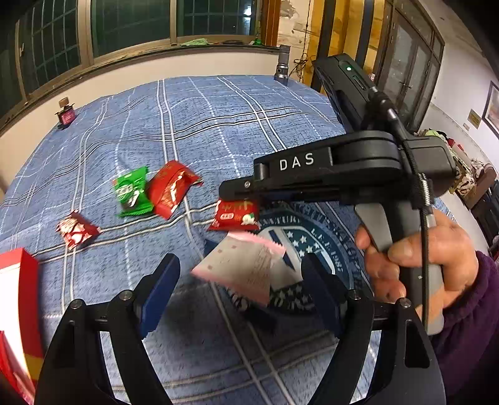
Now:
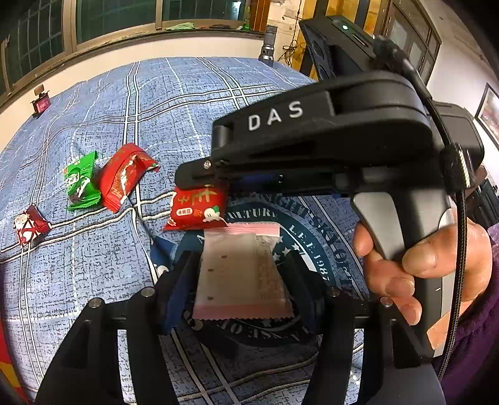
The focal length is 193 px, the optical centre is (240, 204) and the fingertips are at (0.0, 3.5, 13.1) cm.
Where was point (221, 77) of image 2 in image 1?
[245, 100]
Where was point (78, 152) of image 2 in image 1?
[124, 166]
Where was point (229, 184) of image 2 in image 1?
[262, 197]
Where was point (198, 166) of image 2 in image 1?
[239, 185]
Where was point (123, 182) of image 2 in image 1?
[173, 194]
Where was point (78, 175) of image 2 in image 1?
[130, 187]
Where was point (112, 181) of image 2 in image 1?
[162, 193]
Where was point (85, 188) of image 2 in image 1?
[137, 198]
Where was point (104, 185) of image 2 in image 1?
[154, 196]
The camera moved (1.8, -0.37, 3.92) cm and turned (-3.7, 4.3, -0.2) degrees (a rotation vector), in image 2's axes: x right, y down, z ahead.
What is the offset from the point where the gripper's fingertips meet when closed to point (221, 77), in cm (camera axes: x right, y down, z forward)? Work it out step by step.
Match in image 1: (245, 100)
Lens distortion: too large to triangulate
Depth by eye ≈ 25.5 cm
Right of the camera ≈ -3.0 cm
Down from the camera ≈ -20.0 cm
Offset = (right, down, depth) - fingertips = (-3.0, -20.0, 25.5) - (0.0, 3.5, 13.1) = (-3.0, -23.5, 12.4) cm
Would the fingertips close on that exact spot? no
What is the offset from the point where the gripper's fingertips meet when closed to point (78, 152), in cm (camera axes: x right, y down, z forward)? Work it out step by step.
Match in image 1: (124, 166)
Lens distortion: too large to triangulate
Depth by eye ≈ 14.7 cm
Right of the camera ≈ -17.4 cm
Down from the camera ≈ -5.6 cm
Offset = (right, down, depth) - fingertips = (-17.4, -5.6, 14.7) - (0.0, 3.5, 13.1) = (-17.4, -9.1, 1.6) cm
Would the fingertips close on that exact spot? no
